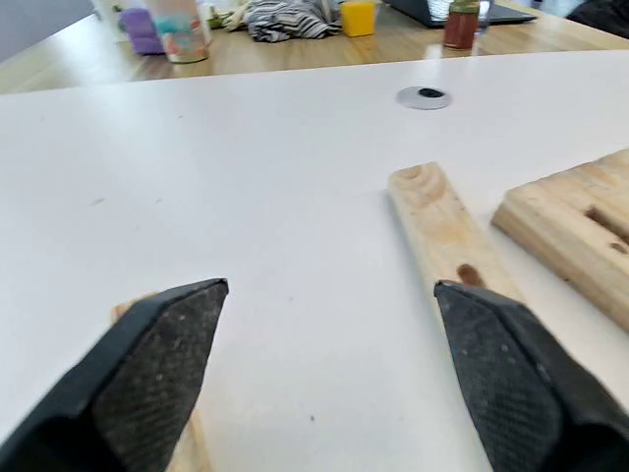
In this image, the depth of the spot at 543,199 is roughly 0.18 m.
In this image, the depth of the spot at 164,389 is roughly 0.07 m.
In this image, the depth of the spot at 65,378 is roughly 0.05 m.
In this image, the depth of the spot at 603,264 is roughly 0.15 m.
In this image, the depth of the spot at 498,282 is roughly 0.14 m.
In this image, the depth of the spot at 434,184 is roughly 0.20 m.
